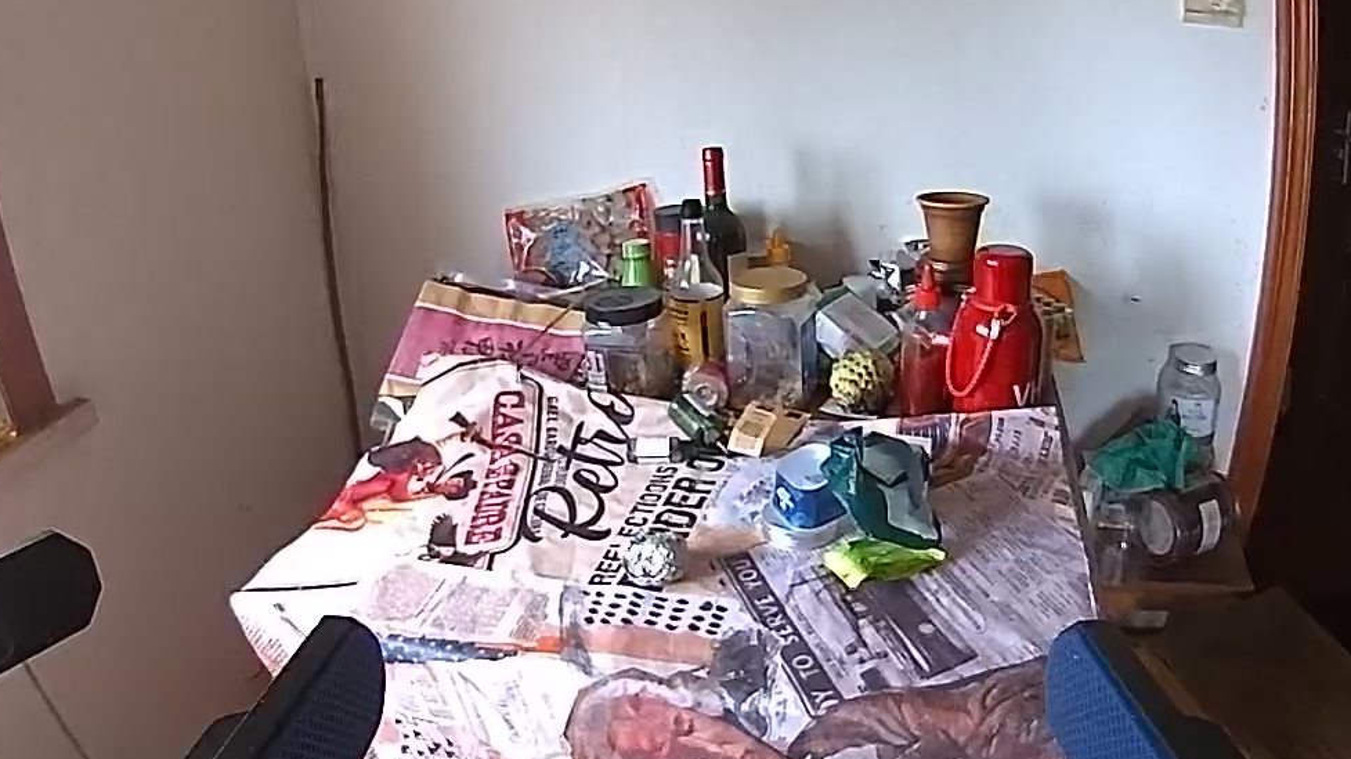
Query: If every pixel's x were replaced by width minus x, which side would the red flask land on, left or right?
Result: left
Query: Dragging the red flask to the right in the image: toward the centre or away from the centre?
Result: away from the centre
